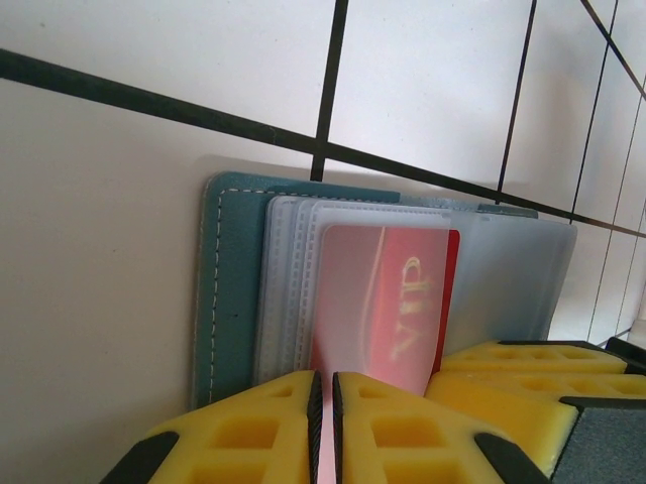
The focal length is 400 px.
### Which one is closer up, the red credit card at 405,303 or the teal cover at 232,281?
teal cover

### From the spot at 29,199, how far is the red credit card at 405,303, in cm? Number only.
9

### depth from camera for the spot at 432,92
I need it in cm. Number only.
12

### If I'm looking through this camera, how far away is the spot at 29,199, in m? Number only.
0.06

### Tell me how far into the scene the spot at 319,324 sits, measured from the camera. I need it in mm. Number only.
91

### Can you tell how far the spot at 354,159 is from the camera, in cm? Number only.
11

